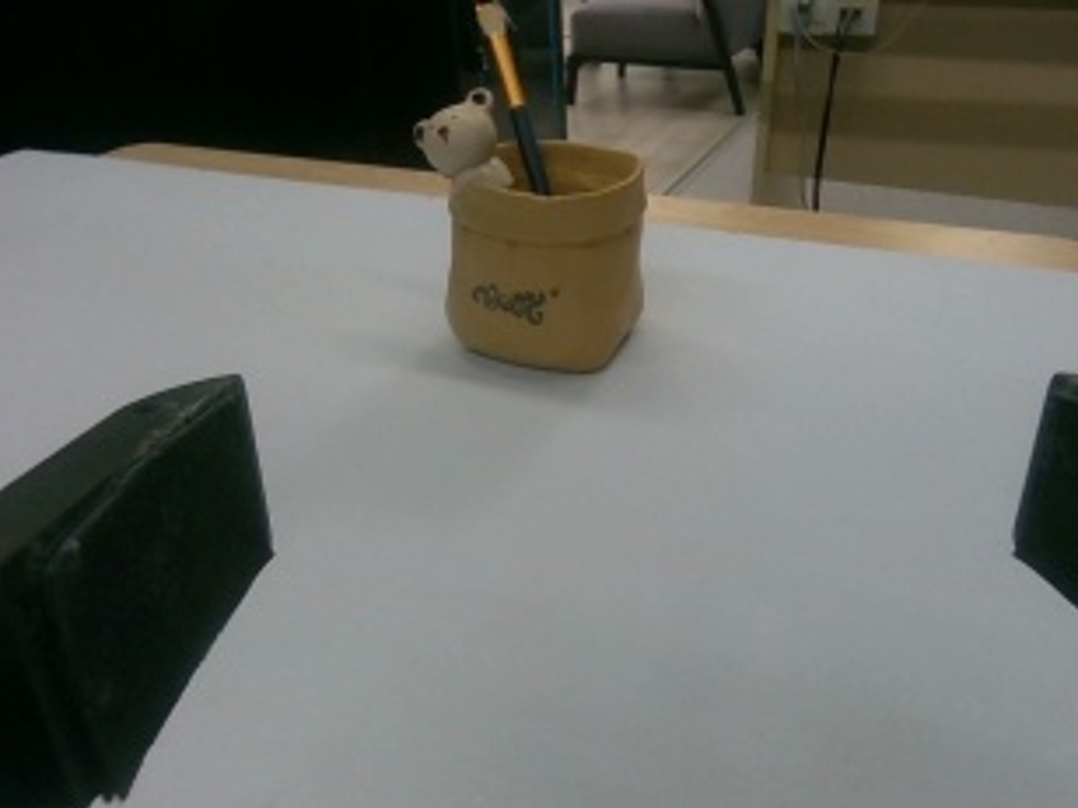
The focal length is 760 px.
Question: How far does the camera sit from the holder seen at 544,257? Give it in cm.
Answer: About 28.9 centimetres from the camera.

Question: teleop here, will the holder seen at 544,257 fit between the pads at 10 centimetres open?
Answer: Yep

